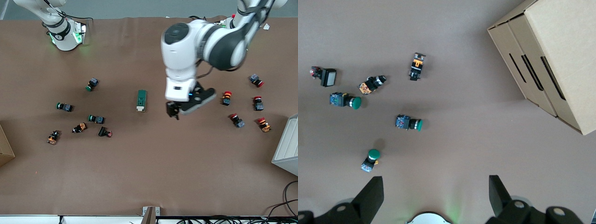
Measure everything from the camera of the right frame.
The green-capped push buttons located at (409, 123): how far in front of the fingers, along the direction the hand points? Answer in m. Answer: About 0.394 meters.
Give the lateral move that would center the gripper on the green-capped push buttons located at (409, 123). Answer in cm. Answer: My estimate is 10.4 centimeters left.
